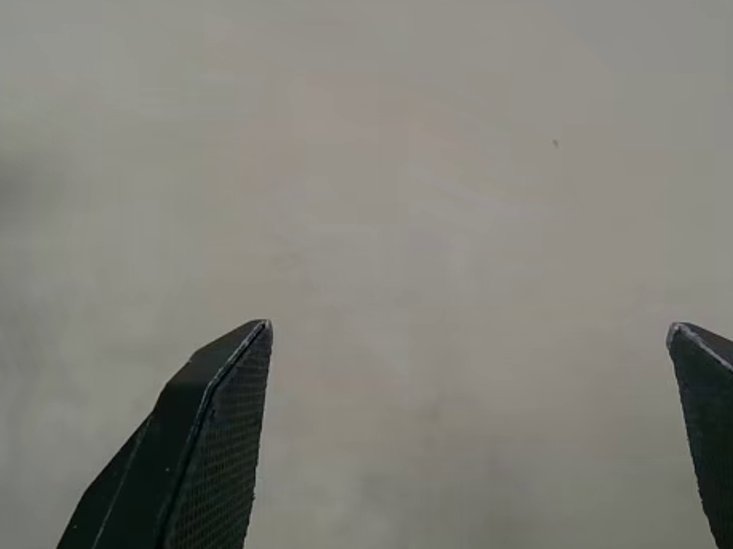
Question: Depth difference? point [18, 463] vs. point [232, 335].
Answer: 92 mm.

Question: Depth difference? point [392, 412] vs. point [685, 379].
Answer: 80 mm.

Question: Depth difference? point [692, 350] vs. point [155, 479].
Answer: 23 mm.

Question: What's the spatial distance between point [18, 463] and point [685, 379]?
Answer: 182 mm.

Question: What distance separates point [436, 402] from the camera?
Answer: 174 mm.

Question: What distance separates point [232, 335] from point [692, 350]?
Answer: 70 mm.

